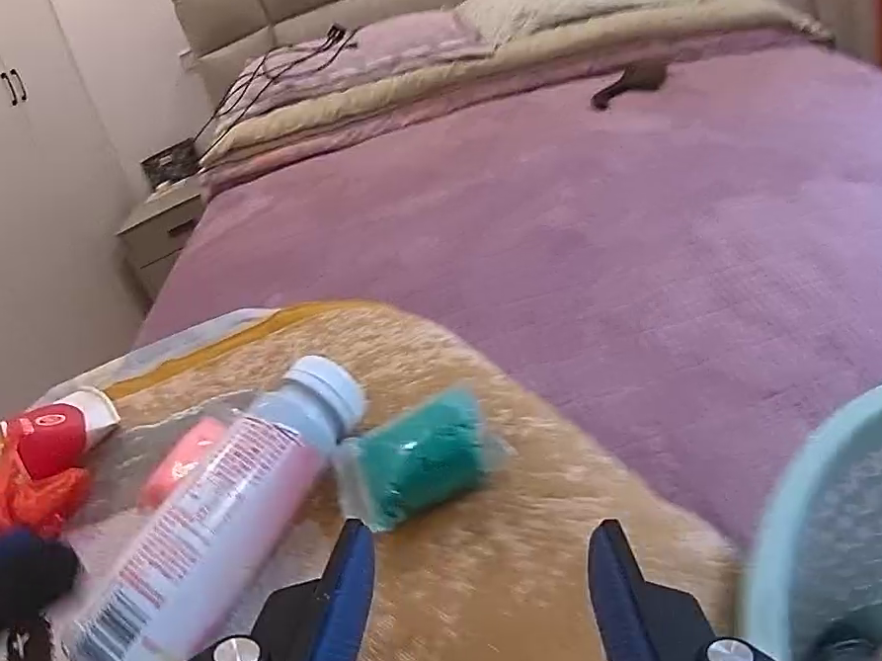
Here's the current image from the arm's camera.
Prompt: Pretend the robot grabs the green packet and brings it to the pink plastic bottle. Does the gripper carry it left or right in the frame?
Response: Left.

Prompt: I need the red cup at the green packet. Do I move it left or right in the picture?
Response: Right.

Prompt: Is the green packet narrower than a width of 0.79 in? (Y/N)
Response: N.

